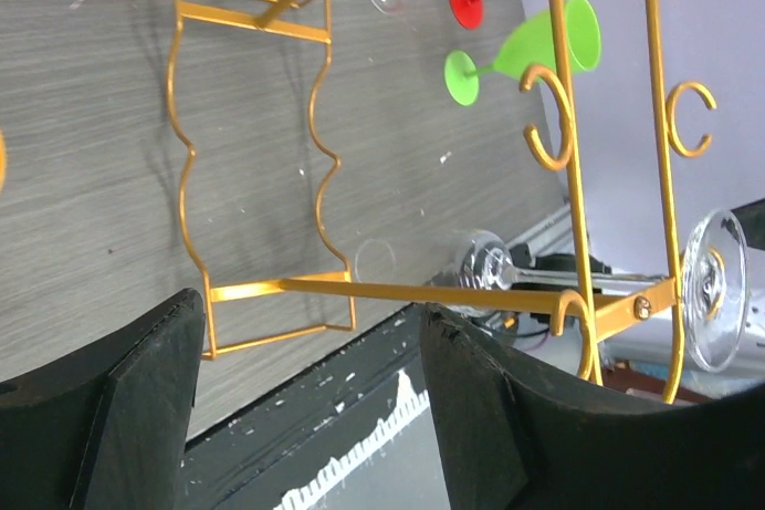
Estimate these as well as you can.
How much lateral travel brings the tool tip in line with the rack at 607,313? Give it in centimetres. Roughly 10.9 cm to the right for the rack at 607,313.
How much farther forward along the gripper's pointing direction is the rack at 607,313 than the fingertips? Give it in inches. Roughly 0.5 in ahead of the tips.
